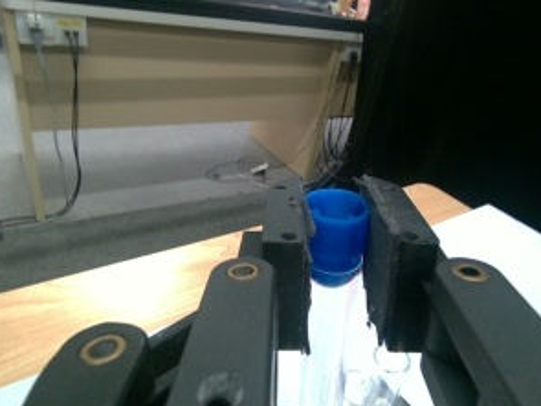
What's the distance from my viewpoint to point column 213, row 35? 142.5 centimeters
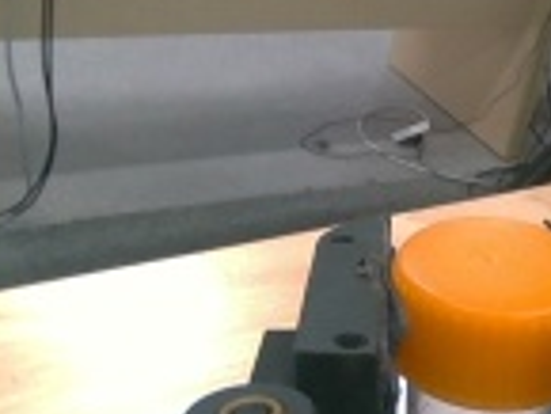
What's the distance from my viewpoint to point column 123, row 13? 147.6 centimeters
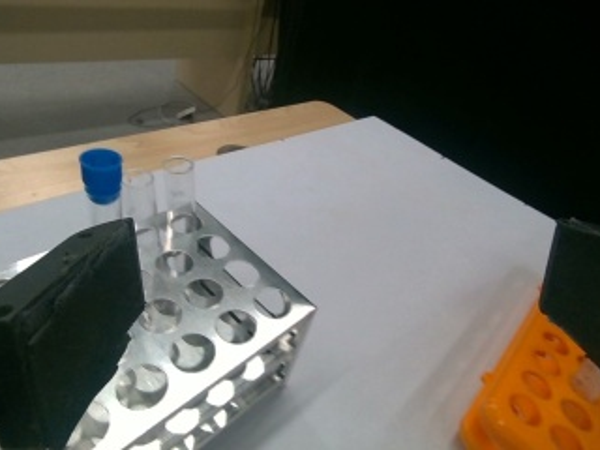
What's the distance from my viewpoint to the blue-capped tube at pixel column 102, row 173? 16.2 centimeters
